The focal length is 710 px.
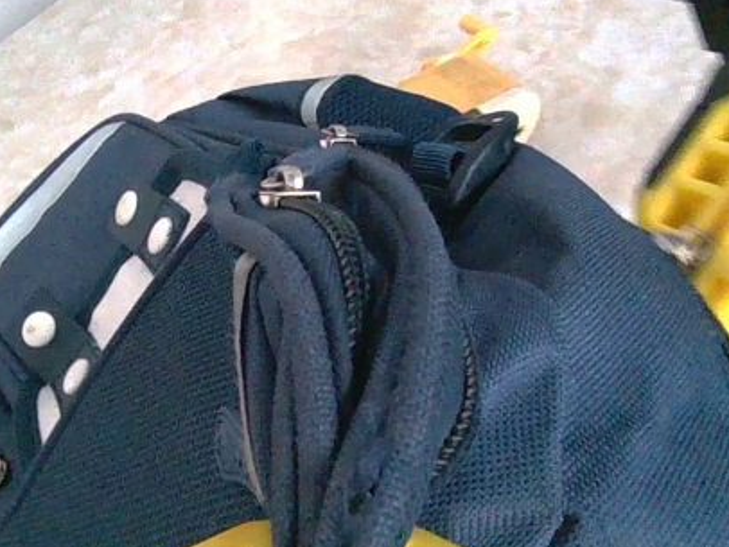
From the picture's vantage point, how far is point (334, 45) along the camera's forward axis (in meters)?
0.556

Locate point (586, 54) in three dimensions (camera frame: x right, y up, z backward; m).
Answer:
(0.165, 0.163, -0.547)

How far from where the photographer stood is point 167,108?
1.672 feet

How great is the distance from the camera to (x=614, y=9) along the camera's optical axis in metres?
0.584

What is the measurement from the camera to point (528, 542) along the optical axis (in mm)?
101

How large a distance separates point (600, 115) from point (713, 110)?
32.8 cm

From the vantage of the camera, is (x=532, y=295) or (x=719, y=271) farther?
(x=719, y=271)

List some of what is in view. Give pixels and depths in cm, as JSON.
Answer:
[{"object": "dark strap", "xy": [354, 355], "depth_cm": 9.1}, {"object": "bag", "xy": [597, 373], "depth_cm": 11.9}]

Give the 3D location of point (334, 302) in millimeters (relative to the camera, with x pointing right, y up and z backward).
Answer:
(-4, -4, -93)

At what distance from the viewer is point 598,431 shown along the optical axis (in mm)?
114

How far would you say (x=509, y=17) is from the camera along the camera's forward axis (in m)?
0.579

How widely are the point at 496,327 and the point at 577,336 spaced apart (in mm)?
15

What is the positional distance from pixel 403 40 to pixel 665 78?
0.193 meters

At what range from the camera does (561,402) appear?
110mm

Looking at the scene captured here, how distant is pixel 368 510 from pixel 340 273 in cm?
3.5

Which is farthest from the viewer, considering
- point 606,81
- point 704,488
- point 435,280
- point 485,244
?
point 606,81

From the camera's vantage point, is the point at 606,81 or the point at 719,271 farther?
the point at 606,81

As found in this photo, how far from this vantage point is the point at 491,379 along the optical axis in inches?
4.25
